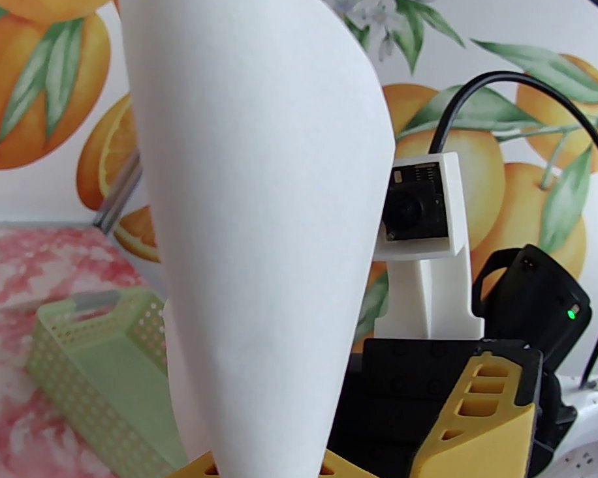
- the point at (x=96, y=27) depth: 522 mm
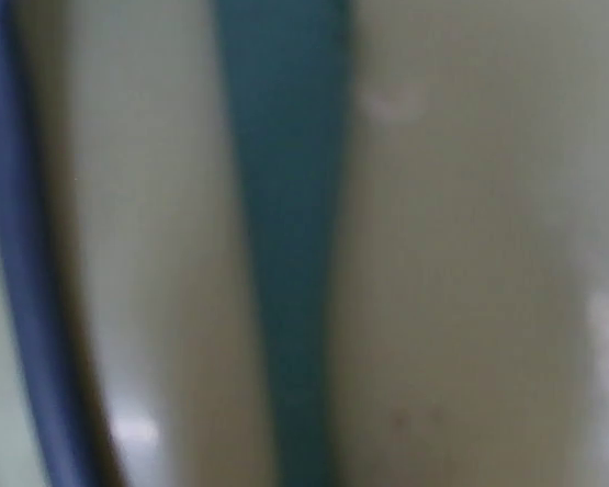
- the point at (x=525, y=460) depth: 83 mm
